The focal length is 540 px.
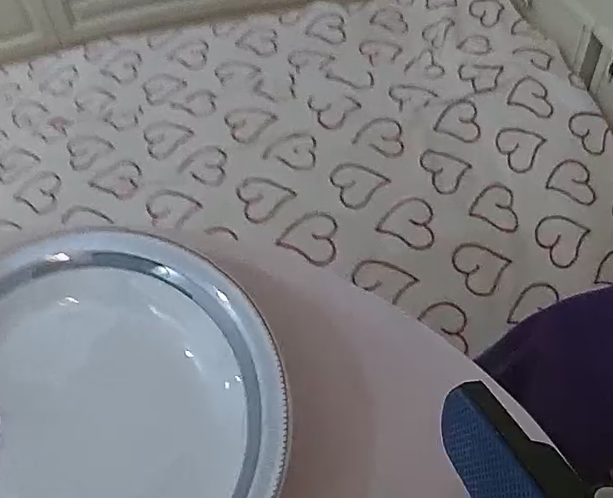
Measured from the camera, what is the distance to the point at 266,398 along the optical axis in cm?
21.2

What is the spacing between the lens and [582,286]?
2.253 feet

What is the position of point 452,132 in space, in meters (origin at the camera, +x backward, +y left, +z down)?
(-0.881, -0.253, -0.194)

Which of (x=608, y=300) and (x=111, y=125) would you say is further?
(x=111, y=125)

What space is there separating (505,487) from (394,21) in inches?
44.88

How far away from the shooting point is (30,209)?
847 millimetres

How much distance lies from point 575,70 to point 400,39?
0.367m

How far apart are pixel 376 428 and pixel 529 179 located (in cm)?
68.9

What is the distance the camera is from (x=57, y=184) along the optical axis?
877 mm

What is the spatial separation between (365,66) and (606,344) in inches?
30.24

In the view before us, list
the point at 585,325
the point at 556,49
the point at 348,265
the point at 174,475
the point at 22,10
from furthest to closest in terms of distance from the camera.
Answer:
1. the point at 22,10
2. the point at 556,49
3. the point at 348,265
4. the point at 585,325
5. the point at 174,475

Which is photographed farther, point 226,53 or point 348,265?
point 226,53

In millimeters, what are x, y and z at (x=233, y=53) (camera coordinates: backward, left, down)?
(-1063, 144, -408)

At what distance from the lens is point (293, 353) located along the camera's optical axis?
24.5cm

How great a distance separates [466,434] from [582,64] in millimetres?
1007

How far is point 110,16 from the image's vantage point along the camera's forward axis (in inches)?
58.48

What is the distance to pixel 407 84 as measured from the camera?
0.959 m

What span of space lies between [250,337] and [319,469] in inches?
2.54

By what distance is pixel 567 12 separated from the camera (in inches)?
35.70

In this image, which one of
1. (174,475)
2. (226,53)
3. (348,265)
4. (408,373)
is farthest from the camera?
(226,53)

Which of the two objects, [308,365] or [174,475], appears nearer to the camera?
[174,475]

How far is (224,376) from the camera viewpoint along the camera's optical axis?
0.782ft

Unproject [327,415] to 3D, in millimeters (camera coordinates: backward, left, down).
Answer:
(-228, -11, 73)
